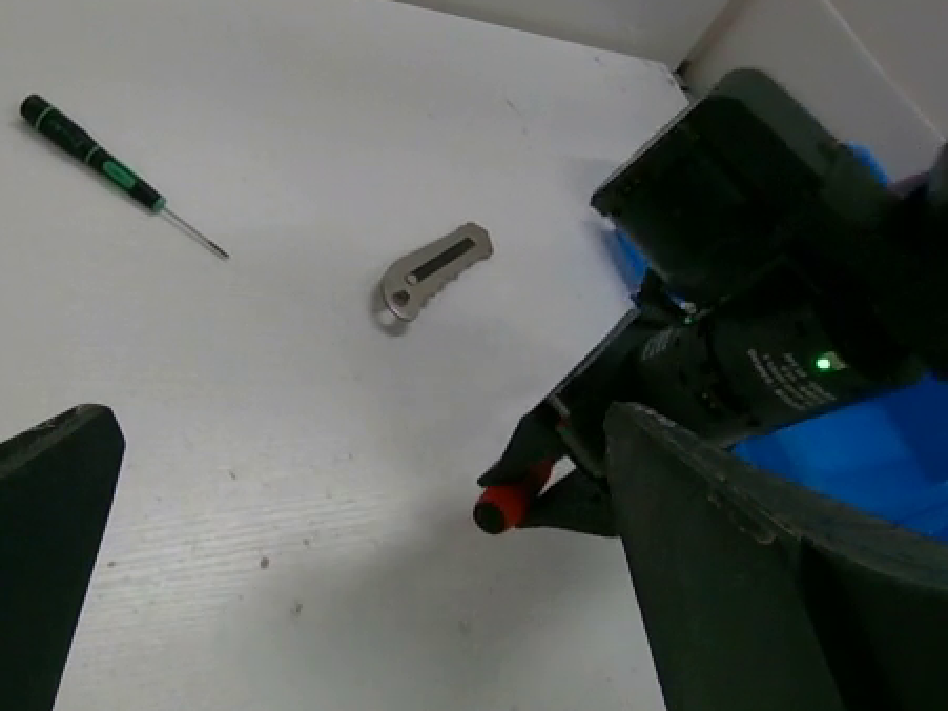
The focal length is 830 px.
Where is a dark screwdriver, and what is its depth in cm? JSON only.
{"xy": [38, 112], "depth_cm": 47.0}
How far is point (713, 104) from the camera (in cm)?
26.1
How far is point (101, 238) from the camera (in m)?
0.455
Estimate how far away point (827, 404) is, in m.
0.282
